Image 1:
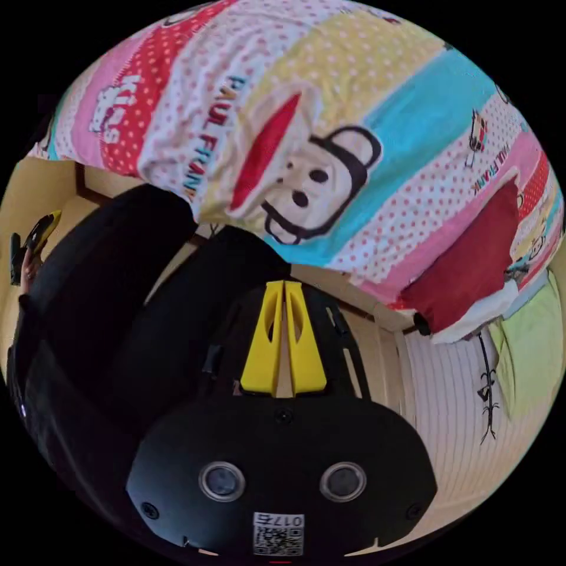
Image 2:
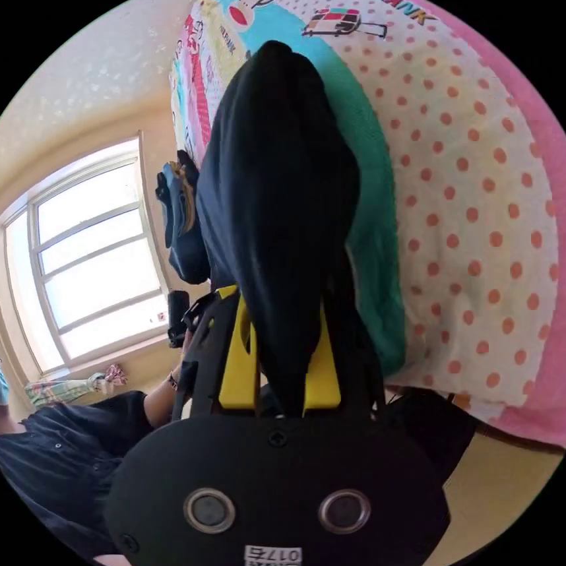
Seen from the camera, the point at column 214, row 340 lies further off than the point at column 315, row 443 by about 4 cm.
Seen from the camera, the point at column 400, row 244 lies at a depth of 10 cm.
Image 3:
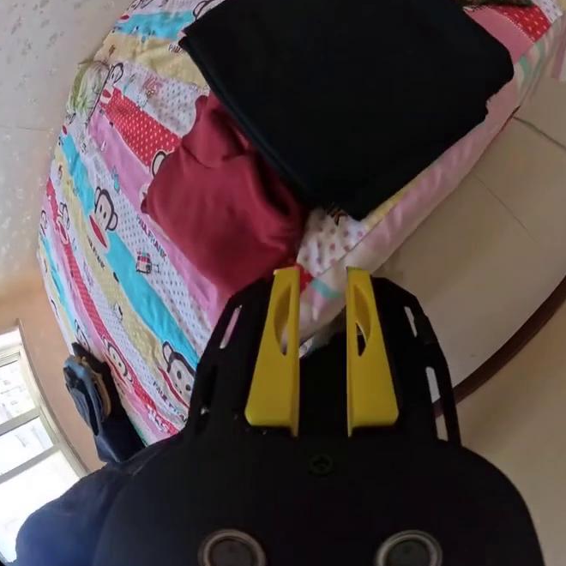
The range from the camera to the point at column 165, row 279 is 49 cm.
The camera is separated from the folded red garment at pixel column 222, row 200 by 31 cm.
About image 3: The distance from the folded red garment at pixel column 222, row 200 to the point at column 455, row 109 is 30 cm.
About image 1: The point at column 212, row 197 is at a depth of 14 cm.
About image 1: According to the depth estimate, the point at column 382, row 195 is 14 cm from the camera.
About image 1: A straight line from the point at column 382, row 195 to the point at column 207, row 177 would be 18 cm long.
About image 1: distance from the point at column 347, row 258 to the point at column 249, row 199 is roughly 14 cm
